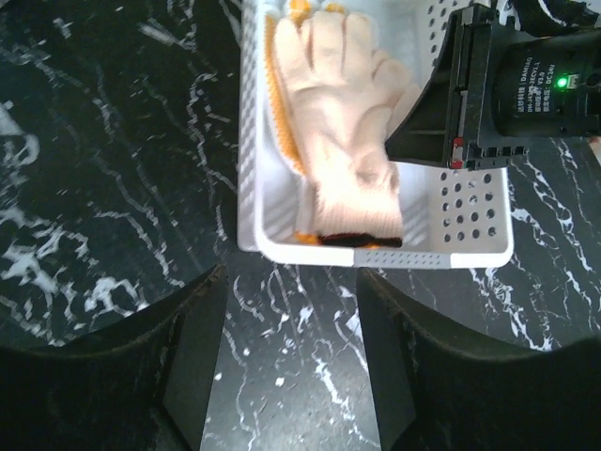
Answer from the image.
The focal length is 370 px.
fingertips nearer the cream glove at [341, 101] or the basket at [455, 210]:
cream glove
